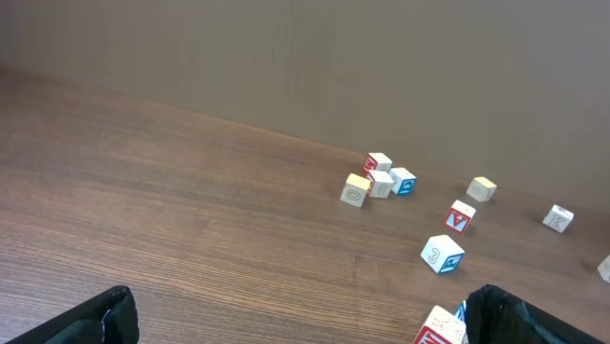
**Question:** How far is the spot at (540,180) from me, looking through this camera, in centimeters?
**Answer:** About 64.6 cm

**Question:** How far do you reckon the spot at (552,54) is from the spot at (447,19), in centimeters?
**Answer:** About 17.9 cm

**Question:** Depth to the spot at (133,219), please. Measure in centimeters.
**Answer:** About 35.1 cm

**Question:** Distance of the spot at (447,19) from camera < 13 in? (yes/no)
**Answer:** No

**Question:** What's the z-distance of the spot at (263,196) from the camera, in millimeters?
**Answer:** About 441 mm

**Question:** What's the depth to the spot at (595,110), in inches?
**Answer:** About 22.8 in

